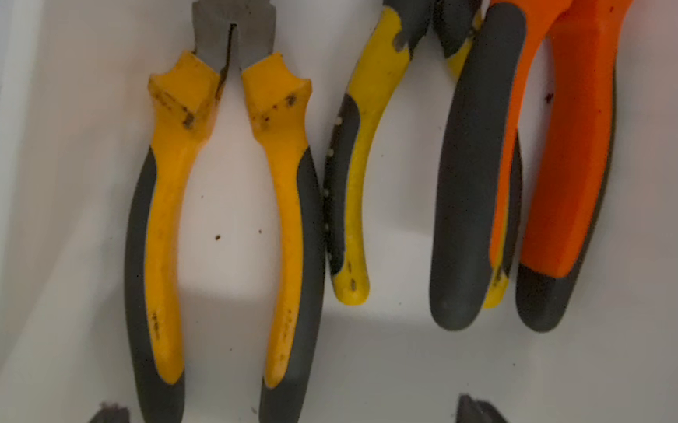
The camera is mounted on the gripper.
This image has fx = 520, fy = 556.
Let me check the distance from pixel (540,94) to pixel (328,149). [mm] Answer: 72 mm
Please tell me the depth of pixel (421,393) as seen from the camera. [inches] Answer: 7.4 in
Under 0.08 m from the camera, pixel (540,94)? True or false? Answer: False
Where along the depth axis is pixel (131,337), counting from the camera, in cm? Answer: 15.6 cm
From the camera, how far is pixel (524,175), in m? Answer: 0.179 m
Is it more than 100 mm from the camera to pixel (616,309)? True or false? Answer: True
